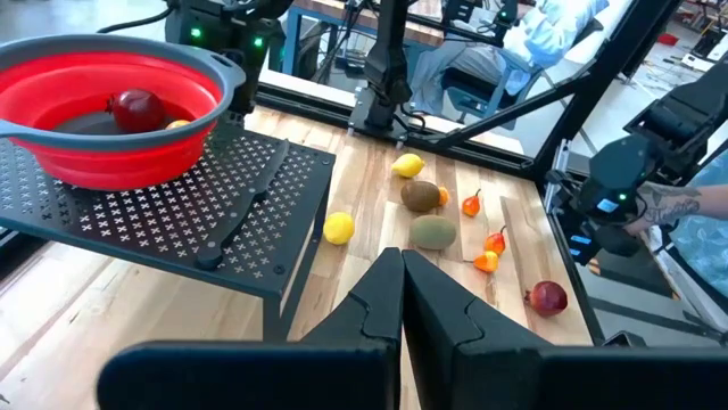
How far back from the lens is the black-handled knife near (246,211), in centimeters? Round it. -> about 34 centimeters
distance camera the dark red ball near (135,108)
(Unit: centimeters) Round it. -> about 37 centimeters
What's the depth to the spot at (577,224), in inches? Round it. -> about 33 inches
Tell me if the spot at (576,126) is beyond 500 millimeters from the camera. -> yes
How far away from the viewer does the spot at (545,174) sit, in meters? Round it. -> about 0.80 meters
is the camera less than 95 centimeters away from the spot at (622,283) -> no
